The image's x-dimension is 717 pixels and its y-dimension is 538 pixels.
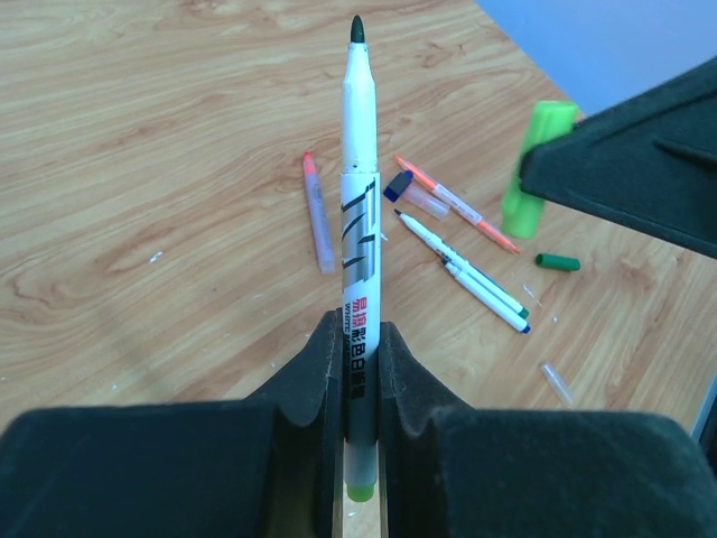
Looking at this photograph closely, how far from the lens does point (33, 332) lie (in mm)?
227

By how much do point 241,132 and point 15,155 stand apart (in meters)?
0.143

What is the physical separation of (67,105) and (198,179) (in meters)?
0.099

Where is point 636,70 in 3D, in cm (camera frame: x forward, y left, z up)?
(53.4, -33.5, 25.1)

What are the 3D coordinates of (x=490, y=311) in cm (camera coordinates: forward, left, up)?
(34.6, -9.9, -3.0)

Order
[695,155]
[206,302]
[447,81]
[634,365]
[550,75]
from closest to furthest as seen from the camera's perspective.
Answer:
[695,155] → [206,302] → [634,365] → [447,81] → [550,75]

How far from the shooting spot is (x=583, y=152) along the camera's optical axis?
0.120 m

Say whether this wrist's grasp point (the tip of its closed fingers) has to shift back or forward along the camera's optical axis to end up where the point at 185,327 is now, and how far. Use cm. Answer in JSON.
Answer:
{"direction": "forward", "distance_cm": 10.7}

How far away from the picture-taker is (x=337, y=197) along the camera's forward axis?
342 mm

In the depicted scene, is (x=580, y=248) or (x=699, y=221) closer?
(x=699, y=221)

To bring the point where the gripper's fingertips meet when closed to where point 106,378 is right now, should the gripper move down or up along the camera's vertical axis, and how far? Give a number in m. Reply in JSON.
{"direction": "down", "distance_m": 0.037}

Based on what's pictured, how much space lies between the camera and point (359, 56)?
0.099 metres

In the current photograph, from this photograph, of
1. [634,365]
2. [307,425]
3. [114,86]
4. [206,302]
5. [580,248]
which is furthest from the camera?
[580,248]

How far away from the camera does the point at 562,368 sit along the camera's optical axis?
347 mm

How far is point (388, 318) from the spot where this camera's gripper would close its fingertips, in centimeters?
16.1

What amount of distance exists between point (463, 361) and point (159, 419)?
11.81 inches

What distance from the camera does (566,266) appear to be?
391mm

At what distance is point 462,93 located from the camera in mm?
468

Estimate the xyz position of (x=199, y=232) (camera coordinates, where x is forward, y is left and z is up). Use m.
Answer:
(0.286, 0.109, 0.027)

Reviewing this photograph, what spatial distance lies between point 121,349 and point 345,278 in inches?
7.26

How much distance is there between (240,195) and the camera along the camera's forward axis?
0.310 m

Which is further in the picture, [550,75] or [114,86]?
[550,75]

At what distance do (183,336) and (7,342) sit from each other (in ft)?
0.275

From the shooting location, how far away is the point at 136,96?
12.43 inches

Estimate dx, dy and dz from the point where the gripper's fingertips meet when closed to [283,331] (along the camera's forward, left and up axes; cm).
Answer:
(12.8, 5.1, -1.8)

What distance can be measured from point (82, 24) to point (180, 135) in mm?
120

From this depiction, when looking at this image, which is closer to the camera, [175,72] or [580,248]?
[175,72]
